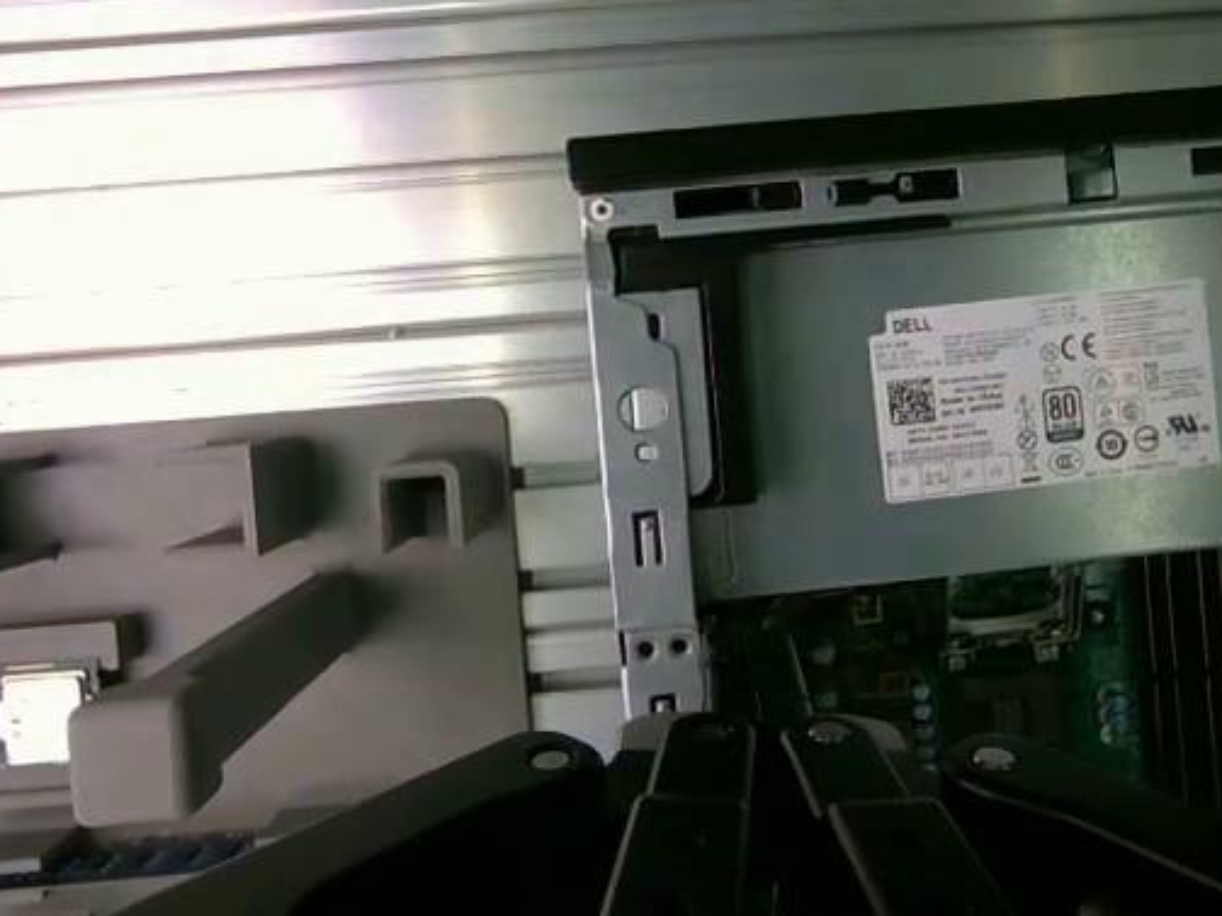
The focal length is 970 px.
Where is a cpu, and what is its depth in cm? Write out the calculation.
Pixel: (32, 715)
Edge pixels: (44, 664), (44, 764)
Size in the image = 764 - 664 = 100 px
True size ≈ 3.6 cm
Depth = focal length * true size / size in the image = 970 * 3.6 / 100 = 34.9 cm
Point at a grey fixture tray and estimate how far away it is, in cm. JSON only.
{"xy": [229, 589], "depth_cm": 35.9}
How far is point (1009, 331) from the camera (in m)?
0.21
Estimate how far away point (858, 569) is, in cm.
21.4
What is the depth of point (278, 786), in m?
0.36
